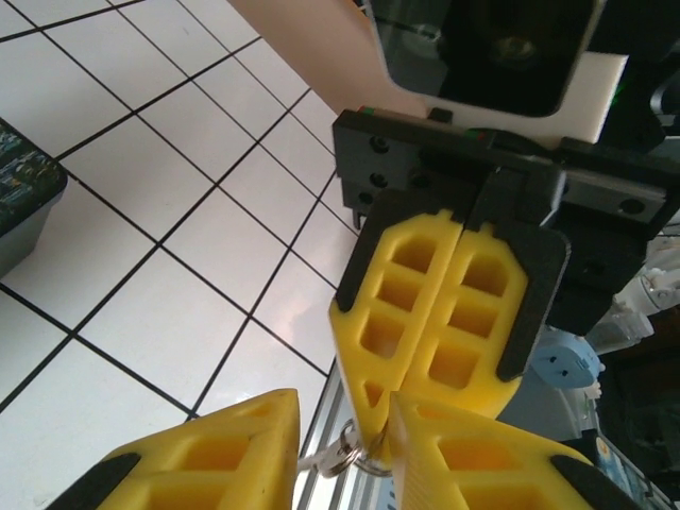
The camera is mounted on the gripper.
**Tell me: pixel 375,138 or pixel 174,326, which is nearer the camera?**
pixel 375,138

**how far between pixel 375,138 and pixel 174,326
[mm] Digits only.**
262

**Pixel 565,482 and pixel 401,319: how much farther off is the second one? [mm] Digits only.**
51

**Is pixel 613,57 at less than 40 millimetres from the camera?**
no

**What distance separates pixel 570,227 from the camera? [mm] Digits only.**
136

**Does the gap between the lens and pixel 134,124 exceed 160 millimetres?**
yes

